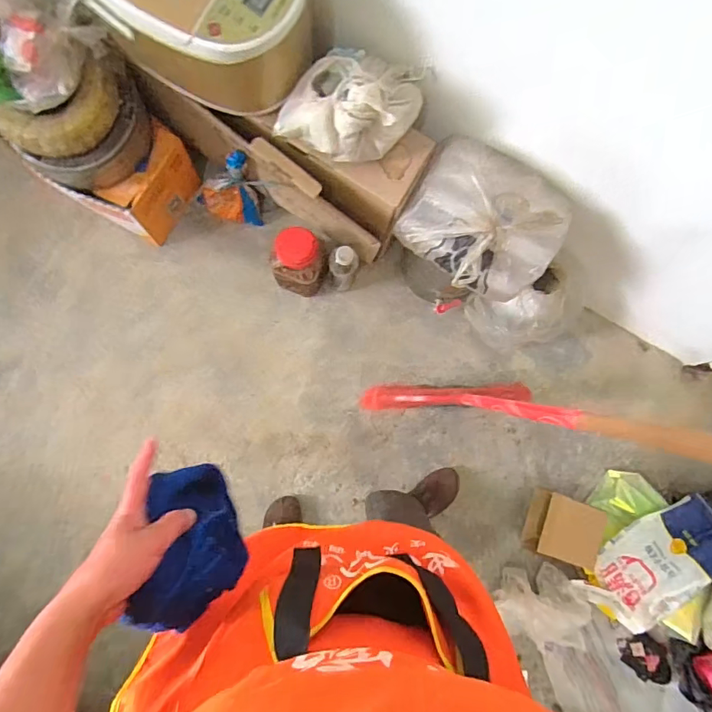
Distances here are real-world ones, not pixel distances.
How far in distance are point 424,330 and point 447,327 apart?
63 mm

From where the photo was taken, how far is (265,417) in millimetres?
1151

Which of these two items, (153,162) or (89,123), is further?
(153,162)

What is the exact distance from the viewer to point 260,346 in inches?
46.07

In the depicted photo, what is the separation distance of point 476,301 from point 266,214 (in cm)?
59.2

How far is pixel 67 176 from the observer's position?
961 millimetres

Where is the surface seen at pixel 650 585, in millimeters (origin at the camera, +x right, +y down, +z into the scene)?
(715, 556, 1127)

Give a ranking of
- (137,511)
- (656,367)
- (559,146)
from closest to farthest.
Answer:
(137,511), (656,367), (559,146)

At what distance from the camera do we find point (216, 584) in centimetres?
40.9

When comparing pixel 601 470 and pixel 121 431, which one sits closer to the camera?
pixel 121 431

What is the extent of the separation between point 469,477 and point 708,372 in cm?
72.0

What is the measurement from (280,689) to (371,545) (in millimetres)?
448

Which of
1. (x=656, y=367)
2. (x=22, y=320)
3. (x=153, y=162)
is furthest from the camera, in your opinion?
(x=656, y=367)

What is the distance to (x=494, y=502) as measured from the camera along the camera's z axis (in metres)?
1.193

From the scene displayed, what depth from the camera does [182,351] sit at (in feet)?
3.784

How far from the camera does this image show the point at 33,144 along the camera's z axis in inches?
33.62

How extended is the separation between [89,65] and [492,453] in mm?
1205

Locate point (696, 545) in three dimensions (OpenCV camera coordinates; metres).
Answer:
(0.851, 0.475, 1.162)

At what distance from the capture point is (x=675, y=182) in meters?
1.237

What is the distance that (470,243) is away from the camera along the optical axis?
877 mm

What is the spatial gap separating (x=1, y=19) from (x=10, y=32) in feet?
0.062

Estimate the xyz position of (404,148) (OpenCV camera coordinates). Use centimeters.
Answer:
(9.0, -39.0, 87.2)

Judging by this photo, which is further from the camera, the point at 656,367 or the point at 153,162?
the point at 656,367
